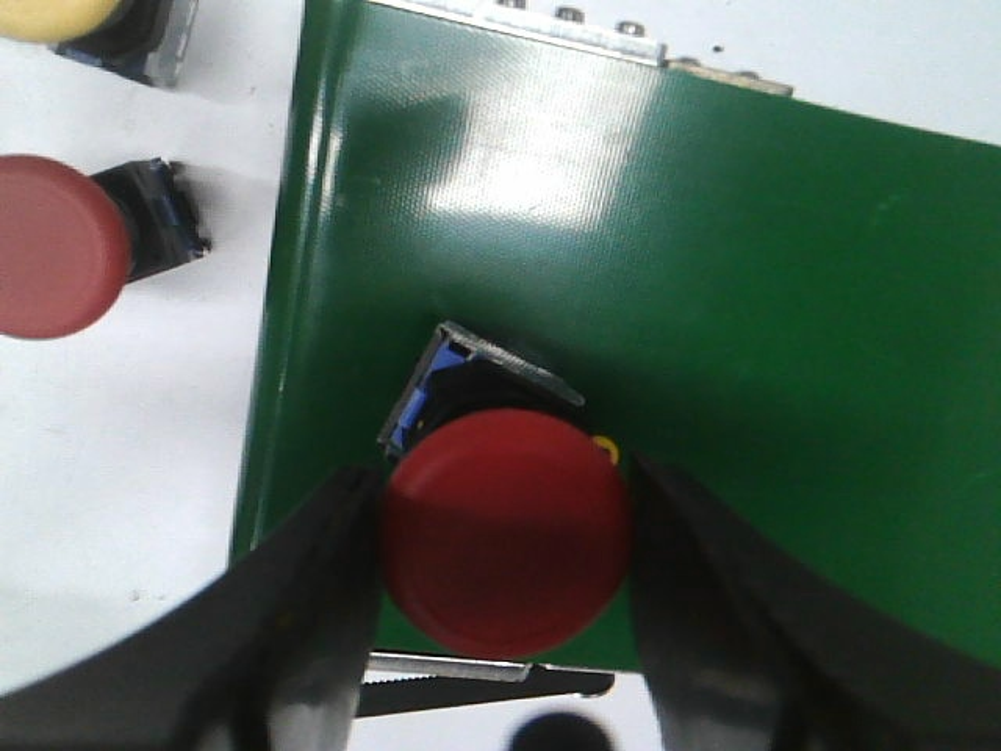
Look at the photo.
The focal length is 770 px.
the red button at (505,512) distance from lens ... 11.6 centimeters.
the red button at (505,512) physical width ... 3.9 centimeters.
